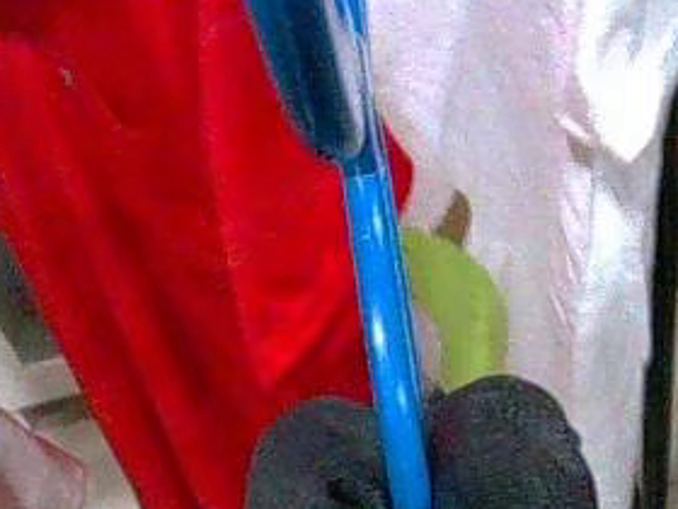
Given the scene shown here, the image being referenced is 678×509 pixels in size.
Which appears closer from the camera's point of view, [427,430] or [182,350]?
[427,430]

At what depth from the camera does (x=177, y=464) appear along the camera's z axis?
61.5cm

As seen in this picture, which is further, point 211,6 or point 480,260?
point 480,260

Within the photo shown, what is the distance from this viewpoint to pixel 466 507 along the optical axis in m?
0.072

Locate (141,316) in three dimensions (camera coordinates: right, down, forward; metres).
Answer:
(-0.112, 0.036, 0.553)

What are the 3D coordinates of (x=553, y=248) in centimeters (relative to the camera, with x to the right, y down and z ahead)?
(11.6, -0.2, 52.7)

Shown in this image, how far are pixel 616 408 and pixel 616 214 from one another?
0.157 m

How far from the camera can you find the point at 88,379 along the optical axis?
0.567 metres

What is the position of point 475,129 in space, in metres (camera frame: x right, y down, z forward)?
(0.069, -0.062, 0.501)

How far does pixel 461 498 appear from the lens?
0.074 meters

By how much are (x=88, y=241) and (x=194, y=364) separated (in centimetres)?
10.0

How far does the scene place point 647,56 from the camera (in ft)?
1.290

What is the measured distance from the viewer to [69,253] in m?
0.532

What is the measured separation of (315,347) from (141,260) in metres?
0.123

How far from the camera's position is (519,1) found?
445 mm

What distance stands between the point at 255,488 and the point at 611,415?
0.552 metres

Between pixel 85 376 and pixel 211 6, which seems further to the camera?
pixel 85 376

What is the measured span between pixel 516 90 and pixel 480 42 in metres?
0.028

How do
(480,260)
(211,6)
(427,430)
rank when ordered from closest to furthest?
(427,430) → (211,6) → (480,260)

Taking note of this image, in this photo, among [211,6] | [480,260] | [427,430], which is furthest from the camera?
[480,260]

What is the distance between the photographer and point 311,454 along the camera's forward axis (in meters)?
0.081

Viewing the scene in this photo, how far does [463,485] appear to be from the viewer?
0.246 feet

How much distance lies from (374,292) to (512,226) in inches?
17.99
